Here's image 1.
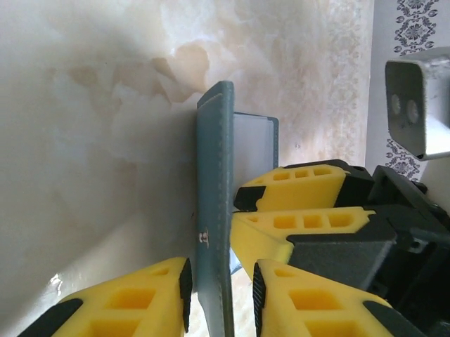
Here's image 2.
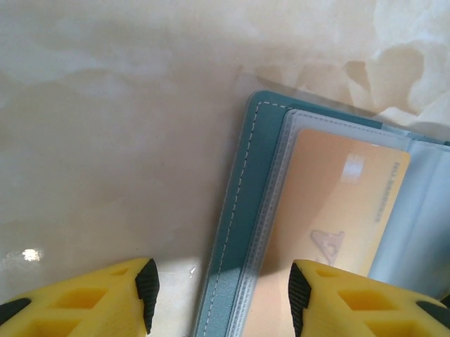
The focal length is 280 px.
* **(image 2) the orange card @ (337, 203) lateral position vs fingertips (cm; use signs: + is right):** 4.2
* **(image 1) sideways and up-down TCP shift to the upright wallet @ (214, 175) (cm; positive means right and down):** -0.3, -2.6
